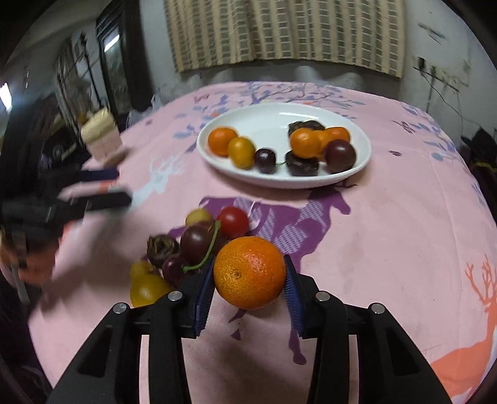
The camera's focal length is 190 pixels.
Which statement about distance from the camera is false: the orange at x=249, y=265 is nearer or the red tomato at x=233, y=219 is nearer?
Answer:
The red tomato is nearer
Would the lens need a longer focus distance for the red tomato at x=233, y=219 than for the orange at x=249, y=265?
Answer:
Yes
